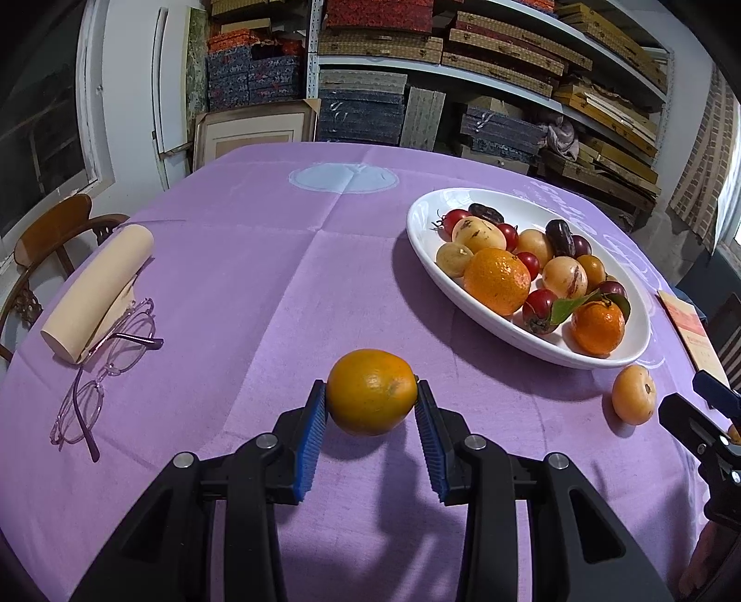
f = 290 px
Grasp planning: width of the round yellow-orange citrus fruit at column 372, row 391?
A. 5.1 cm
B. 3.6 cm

B

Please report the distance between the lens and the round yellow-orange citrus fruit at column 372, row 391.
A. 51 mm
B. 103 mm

B

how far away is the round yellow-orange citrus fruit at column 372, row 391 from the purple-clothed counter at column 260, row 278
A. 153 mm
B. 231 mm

A

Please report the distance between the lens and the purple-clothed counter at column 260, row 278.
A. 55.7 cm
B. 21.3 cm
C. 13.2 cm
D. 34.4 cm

B

